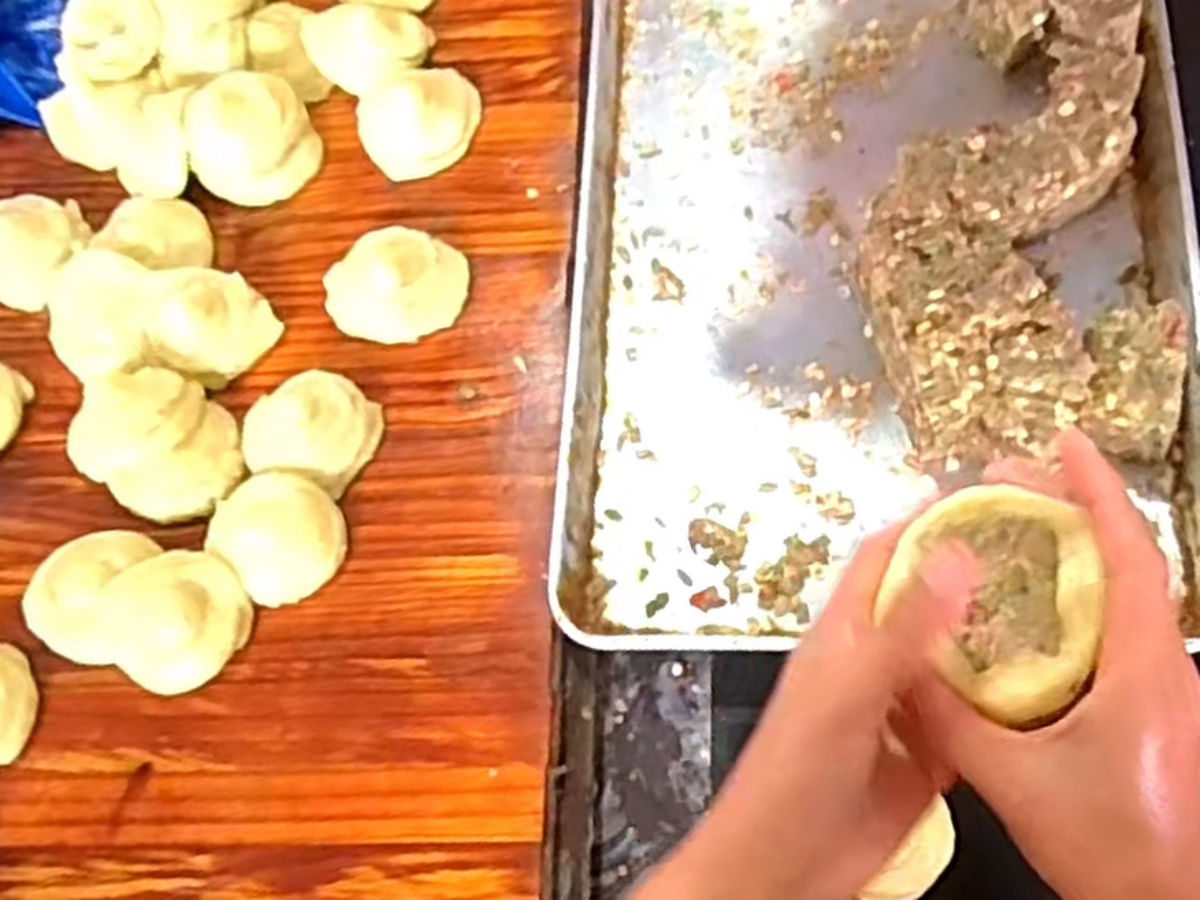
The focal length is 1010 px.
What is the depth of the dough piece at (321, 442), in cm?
63.7
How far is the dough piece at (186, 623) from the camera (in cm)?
60.1
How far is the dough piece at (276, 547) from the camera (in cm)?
61.2
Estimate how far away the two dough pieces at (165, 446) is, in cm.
62.9
